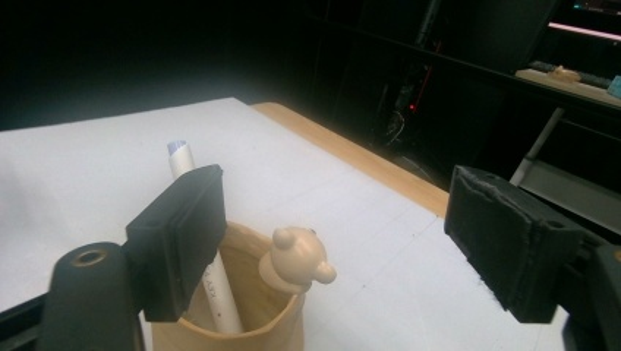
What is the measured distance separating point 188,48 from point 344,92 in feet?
2.115

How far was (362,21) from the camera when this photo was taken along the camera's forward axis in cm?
123.5

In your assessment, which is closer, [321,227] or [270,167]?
[321,227]

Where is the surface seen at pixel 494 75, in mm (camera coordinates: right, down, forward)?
(522, -284, 896)

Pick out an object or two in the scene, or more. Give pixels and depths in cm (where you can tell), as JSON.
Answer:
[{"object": "pen", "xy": [213, 281], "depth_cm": 16.3}, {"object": "cup", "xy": [249, 322]}]

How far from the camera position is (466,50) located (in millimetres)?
1604

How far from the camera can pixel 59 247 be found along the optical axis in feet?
0.794

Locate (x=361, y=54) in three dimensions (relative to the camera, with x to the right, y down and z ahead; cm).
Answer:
(21.2, -49.9, 131.5)

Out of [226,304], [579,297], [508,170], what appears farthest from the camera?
[508,170]

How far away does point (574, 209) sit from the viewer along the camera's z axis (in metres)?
1.300

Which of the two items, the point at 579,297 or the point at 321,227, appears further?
the point at 321,227

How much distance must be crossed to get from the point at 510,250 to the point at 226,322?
0.139 metres

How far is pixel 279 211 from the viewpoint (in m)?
0.323

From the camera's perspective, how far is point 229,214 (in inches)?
12.05

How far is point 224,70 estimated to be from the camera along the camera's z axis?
3.762ft

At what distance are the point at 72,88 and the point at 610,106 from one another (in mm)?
1347

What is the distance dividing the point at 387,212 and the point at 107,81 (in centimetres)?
88.4

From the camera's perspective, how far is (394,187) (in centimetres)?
42.7
